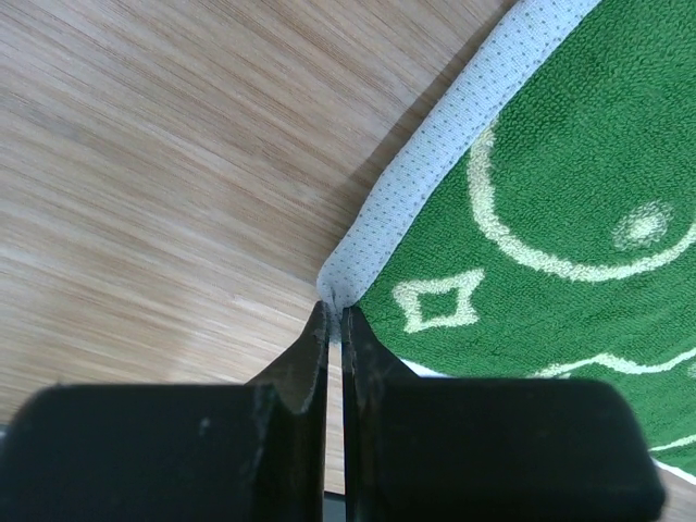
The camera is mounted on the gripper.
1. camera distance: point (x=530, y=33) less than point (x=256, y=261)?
yes
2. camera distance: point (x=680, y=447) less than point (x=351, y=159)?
no
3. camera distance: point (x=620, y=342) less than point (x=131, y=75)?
no
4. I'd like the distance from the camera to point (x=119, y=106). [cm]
11.2 cm
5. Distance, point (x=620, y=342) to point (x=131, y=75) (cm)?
22.0 cm
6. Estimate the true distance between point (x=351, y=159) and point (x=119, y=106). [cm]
6.5 cm
